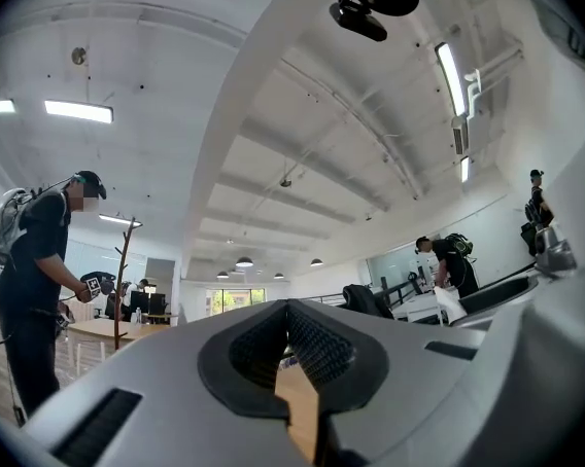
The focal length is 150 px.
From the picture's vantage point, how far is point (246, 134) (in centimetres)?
218.3

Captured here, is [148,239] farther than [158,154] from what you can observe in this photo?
Yes

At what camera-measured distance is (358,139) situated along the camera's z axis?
258.1cm

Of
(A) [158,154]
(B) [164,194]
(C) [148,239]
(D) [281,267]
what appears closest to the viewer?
(A) [158,154]

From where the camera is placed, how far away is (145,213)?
365.9 cm

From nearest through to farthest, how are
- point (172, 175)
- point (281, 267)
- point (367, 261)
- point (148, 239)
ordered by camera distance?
point (172, 175), point (148, 239), point (367, 261), point (281, 267)

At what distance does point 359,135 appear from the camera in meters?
2.217

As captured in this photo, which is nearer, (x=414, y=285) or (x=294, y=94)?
(x=294, y=94)

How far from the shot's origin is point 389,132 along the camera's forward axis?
2.252m

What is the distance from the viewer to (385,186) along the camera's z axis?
13.450 ft

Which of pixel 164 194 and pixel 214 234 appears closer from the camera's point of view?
pixel 164 194

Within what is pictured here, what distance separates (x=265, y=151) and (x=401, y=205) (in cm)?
491.1

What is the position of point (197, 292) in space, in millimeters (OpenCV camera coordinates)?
(-3758, 2391, 5408)

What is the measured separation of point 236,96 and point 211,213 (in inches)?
159.08

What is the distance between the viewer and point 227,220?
443.6 centimetres

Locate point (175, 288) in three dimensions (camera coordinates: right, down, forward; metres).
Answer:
(-3.574, 1.735, 3.980)

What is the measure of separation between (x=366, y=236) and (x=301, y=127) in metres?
4.693

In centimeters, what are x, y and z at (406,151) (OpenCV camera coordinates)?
(245.4, -172.8, 267.6)

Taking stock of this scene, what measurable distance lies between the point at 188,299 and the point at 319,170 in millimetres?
6342

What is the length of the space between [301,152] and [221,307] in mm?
6068

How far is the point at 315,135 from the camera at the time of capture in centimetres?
247.7

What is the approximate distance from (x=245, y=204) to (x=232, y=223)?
0.985 meters

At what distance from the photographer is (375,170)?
3428 mm
